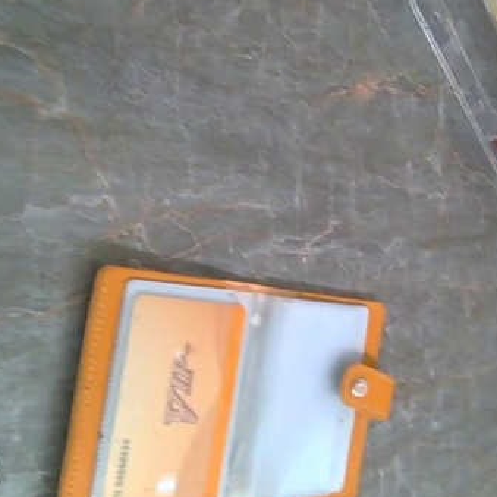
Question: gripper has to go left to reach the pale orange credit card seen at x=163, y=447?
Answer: yes

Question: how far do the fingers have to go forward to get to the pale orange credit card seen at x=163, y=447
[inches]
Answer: 3.9 in

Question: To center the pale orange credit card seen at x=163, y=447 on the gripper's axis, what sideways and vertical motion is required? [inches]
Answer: 1.7 in to the left / 4.1 in down

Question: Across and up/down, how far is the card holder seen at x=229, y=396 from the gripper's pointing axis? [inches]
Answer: 0.7 in to the left / 3.8 in down

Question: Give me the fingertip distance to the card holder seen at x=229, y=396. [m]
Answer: 0.158 m

